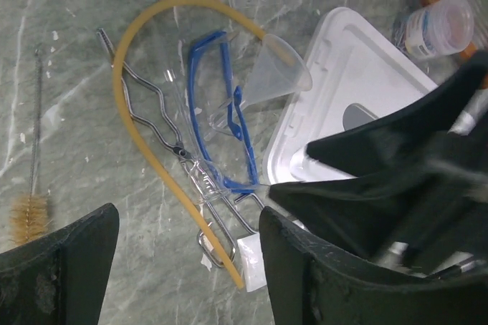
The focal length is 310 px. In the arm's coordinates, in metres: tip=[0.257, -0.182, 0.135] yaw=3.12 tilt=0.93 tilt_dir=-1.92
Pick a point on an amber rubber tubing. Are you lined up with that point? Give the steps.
Amber rubber tubing: pixel (253, 28)
Where the gripper would land if lowered straight down: (135, 189)
Offset right in the image ≈ 0.110 m
Offset up in the image ≈ 0.153 m
Image right, in the arm's axes = (cos(yaw), sin(yaw)) = (cos(3.12), sin(3.12)) = (-1.000, 0.022)
Image up, in the arm's axes = (-sin(yaw), cos(yaw)) = (-0.022, -1.000)
Move = offset right × image right + offset up × image up = 0.110 × (-1.000, 0.022) + 0.153 × (-0.022, -1.000) = (-0.113, -0.151) m
Target = tip + move = (0.257, -0.182) + (-0.113, -0.151) = (0.144, -0.333) m
Length of the move = √((-0.113)² + (-0.151)²) = 0.189 m
Lined up (within 0.02 m)? 0.189 ≥ 0.02, so no
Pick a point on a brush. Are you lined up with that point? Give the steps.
Brush: pixel (29, 207)
Where the gripper would land if lowered straight down: (135, 189)
Offset right in the image ≈ -0.079 m
Offset up in the image ≈ -0.011 m
Image right, in the arm's axes = (cos(yaw), sin(yaw)) = (cos(3.12), sin(3.12)) = (-1.000, 0.022)
Image up, in the arm's axes = (-sin(yaw), cos(yaw)) = (-0.022, -1.000)
Move = offset right × image right + offset up × image up = -0.079 × (-1.000, 0.022) + (-0.011) × (-0.022, -1.000) = (0.079, 0.009) m
Target = tip + move = (0.257, -0.182) + (0.079, 0.009) = (0.336, -0.173) m
Length of the move = √(0.079² + 0.009²) = 0.080 m
Lined up (within 0.02 m)? 0.080 ≥ 0.02, so no
